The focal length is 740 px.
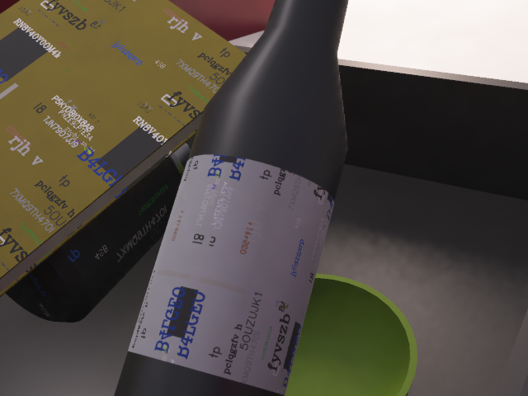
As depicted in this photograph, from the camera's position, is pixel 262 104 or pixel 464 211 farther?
pixel 464 211

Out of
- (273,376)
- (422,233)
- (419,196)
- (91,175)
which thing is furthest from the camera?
(419,196)

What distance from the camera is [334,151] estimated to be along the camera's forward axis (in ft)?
0.91

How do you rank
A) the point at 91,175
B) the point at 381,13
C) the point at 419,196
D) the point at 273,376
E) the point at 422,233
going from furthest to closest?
the point at 381,13 > the point at 419,196 > the point at 422,233 > the point at 91,175 > the point at 273,376

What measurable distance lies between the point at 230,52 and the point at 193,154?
0.12 metres

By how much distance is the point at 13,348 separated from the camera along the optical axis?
38.7 centimetres

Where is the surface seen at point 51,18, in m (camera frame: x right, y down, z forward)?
(-0.117, -0.099, 0.409)

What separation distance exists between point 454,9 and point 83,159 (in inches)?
16.62

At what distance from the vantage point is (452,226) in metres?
0.42

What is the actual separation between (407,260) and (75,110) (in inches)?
7.56

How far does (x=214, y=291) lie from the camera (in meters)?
0.25

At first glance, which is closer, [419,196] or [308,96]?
[308,96]

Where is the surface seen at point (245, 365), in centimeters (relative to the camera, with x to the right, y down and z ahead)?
(-0.6, 5.6, 24.8)

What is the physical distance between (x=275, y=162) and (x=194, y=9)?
404 mm

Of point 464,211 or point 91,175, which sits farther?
point 464,211

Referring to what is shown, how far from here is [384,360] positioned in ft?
1.10

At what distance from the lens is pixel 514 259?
392mm

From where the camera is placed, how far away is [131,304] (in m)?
0.40

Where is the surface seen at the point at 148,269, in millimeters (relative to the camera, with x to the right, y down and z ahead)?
(-66, 41, 424)

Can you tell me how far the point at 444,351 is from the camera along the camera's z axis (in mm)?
349

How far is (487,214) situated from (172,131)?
0.19 m

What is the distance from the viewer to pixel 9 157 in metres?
0.36

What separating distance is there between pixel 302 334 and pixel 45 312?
136 millimetres
